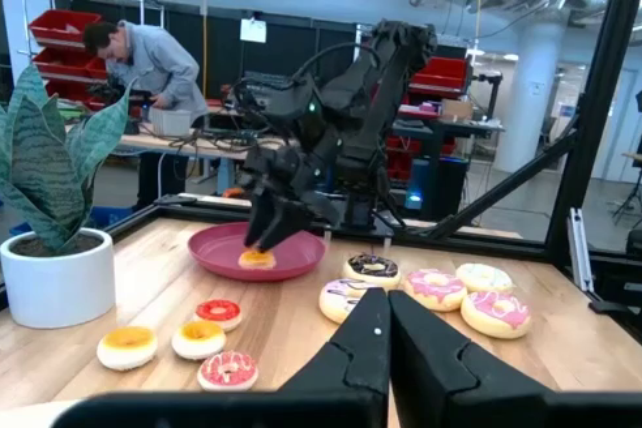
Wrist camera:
gripper has to go right for the donut at column 437, row 289?
A) No
B) Yes
B)
how far ahead of the gripper tips is the donut at column 437, row 289 along its axis
A) 23 centimeters
B) 39 centimeters
C) 14 centimeters
D) 67 centimeters
B)
